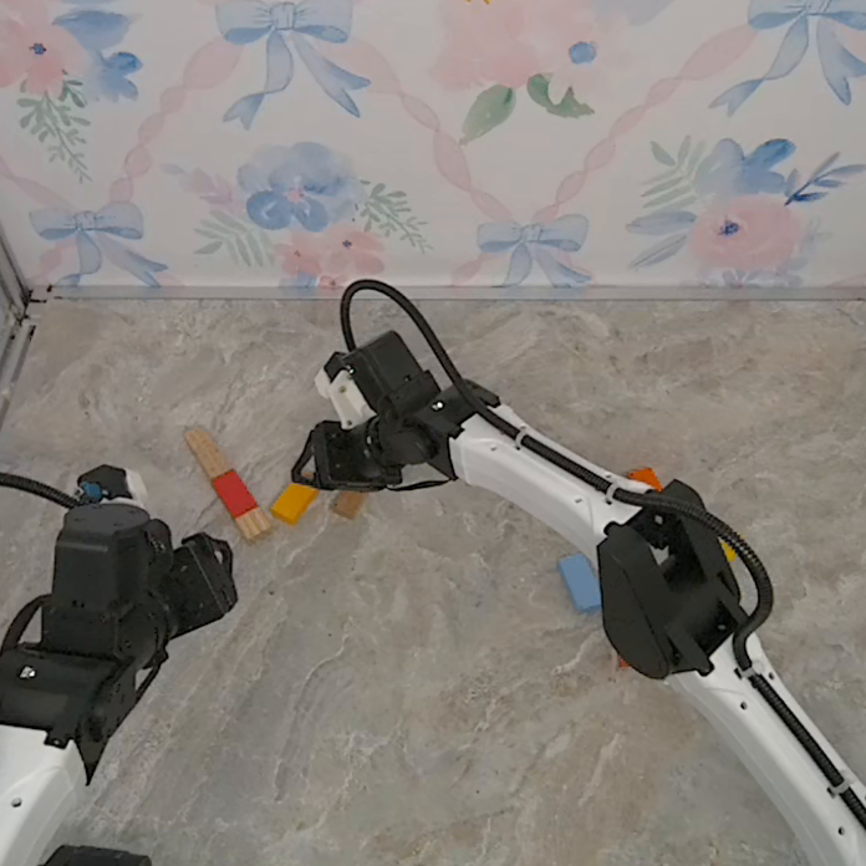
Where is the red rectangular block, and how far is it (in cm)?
(232, 489), 104.1 cm
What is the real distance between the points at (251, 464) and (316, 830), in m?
0.400
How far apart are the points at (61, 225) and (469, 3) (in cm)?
58.2
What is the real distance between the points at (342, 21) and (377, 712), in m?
0.707
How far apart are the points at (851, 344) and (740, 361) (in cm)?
15.5
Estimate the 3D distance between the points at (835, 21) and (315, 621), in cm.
82.9
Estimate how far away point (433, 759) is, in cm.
85.9
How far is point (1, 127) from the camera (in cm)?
107.6
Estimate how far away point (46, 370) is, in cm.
115.7
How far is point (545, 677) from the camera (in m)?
0.911
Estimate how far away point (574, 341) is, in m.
1.190
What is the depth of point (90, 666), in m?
0.578
